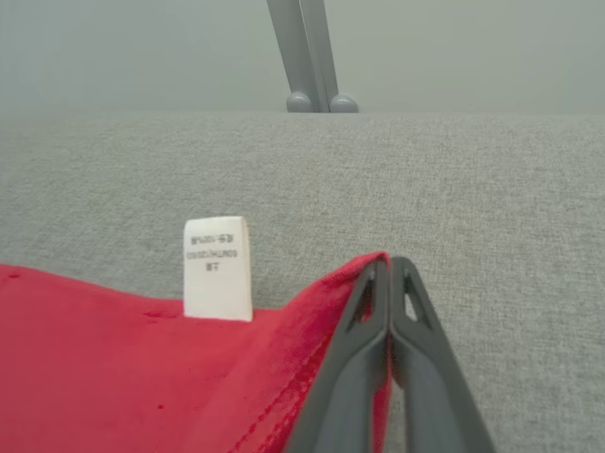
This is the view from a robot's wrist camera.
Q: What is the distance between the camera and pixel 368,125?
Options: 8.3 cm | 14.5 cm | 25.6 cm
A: 25.6 cm
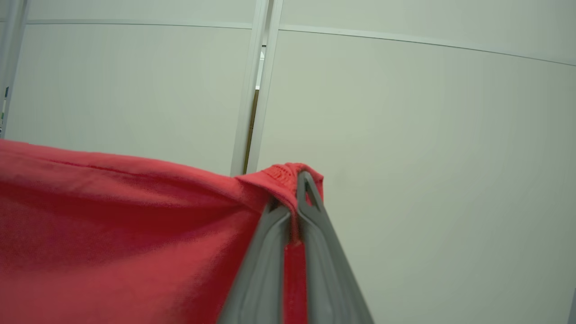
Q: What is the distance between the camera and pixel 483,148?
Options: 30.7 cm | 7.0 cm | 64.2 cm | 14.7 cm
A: 64.2 cm
